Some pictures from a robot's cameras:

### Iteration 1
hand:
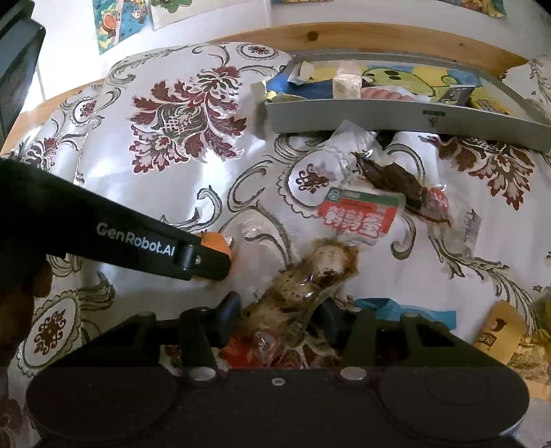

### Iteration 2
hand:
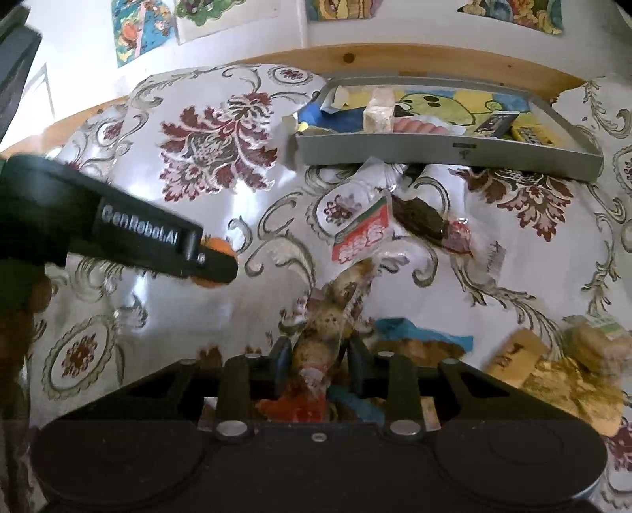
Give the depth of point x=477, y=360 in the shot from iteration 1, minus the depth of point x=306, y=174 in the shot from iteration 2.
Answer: -0.264 metres
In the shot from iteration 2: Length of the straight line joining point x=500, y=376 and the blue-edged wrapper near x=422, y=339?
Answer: 0.054 metres
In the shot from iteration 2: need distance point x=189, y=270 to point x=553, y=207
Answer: 0.291 metres
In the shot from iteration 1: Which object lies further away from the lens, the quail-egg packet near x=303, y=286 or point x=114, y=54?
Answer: point x=114, y=54
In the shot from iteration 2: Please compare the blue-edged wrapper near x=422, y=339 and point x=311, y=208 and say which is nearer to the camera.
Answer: the blue-edged wrapper near x=422, y=339
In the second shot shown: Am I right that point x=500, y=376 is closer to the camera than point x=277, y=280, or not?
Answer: yep
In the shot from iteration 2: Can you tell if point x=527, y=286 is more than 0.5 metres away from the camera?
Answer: nope
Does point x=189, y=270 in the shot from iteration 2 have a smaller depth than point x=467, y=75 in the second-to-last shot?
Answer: yep
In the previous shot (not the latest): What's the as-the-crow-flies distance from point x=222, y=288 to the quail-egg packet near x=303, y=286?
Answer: 0.062 metres
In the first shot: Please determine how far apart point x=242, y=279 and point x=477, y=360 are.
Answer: 0.147 metres
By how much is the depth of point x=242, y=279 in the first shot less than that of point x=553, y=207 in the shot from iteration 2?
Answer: 0.033 metres
